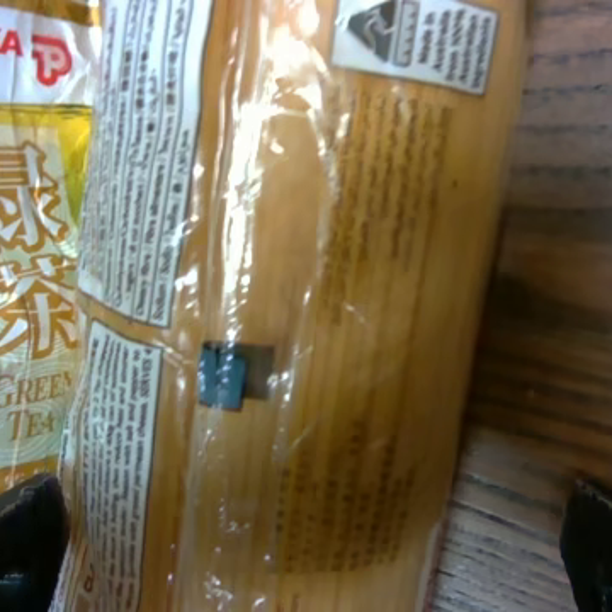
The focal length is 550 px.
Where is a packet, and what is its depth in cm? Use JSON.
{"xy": [303, 118], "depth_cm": 7.3}
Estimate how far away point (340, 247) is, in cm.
7.5
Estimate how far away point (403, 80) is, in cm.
7.3
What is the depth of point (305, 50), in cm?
7.2
